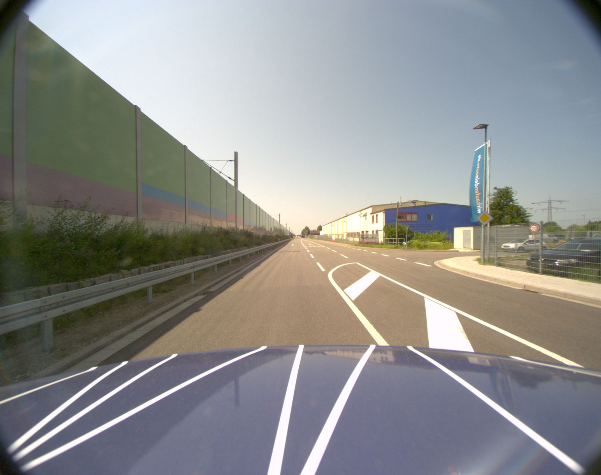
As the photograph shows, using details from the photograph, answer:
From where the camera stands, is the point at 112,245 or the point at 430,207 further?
the point at 430,207

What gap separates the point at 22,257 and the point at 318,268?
952 cm

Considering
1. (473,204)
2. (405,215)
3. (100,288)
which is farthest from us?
(405,215)

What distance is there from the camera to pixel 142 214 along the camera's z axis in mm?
9017

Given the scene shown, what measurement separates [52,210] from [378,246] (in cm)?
3194

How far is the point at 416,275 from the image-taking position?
9.53 m

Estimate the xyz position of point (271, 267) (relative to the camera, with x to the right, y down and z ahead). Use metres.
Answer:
(-1.72, 1.56, 11.95)

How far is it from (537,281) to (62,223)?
48.7ft

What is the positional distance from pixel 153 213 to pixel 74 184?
348 centimetres

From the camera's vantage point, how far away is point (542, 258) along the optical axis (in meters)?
8.10

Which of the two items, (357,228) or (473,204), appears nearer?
(473,204)

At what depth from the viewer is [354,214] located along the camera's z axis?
198 feet

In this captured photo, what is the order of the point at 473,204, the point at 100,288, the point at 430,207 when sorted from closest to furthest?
the point at 100,288 < the point at 473,204 < the point at 430,207

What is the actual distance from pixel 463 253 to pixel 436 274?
1716 centimetres

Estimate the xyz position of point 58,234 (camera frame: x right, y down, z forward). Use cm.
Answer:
(-604, -14, 523)

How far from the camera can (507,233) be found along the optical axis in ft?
84.3

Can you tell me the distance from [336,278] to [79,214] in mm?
7960

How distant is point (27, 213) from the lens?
16.9 ft

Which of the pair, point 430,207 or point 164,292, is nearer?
point 164,292

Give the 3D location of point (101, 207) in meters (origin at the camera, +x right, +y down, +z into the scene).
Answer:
(-6.75, -1.08, 7.12)

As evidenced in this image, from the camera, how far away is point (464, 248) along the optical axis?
2708 centimetres

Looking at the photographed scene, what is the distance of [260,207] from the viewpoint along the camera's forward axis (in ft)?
123

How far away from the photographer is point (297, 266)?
1209 centimetres
